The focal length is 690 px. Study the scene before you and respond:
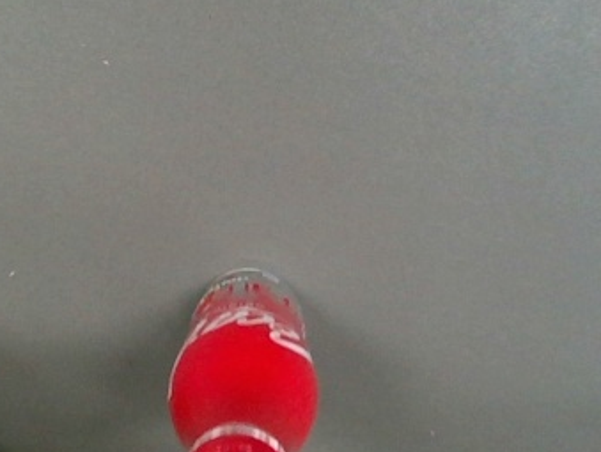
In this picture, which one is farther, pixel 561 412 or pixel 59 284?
pixel 561 412

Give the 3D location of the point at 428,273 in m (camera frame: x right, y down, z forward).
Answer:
(0.063, 0.025, 0.350)

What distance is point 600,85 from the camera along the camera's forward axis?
0.34m

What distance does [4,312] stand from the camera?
33.2 centimetres

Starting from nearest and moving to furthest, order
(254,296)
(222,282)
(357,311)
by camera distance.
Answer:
(254,296) < (222,282) < (357,311)

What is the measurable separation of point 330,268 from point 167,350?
0.304 feet

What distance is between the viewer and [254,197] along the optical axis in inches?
13.27

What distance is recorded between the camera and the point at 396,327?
1.153 ft

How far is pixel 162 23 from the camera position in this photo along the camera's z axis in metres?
0.32

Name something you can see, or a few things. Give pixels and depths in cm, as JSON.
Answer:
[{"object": "coke bottle", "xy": [245, 422], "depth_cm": 17.3}]

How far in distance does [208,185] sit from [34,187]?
0.09 m

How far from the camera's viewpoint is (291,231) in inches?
13.41

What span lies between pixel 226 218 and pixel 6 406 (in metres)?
0.15

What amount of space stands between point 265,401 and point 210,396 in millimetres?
16

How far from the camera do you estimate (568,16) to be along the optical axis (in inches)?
13.38

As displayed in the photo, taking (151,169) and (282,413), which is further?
(151,169)

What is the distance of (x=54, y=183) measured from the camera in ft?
1.07

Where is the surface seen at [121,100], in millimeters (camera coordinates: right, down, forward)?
(-86, -60, 326)
